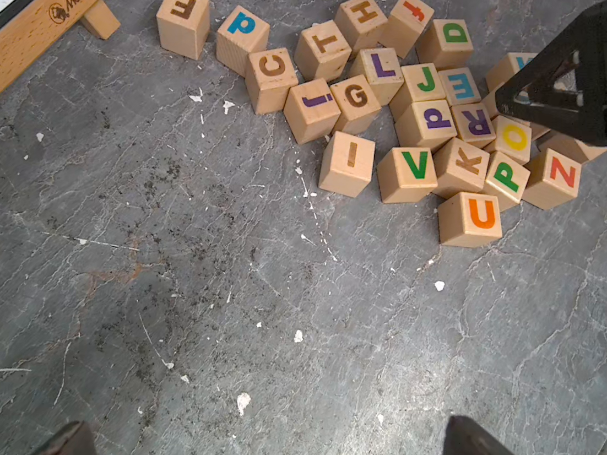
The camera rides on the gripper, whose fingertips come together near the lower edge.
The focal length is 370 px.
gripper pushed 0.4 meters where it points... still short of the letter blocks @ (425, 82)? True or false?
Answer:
false
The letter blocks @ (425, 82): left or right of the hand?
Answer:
right
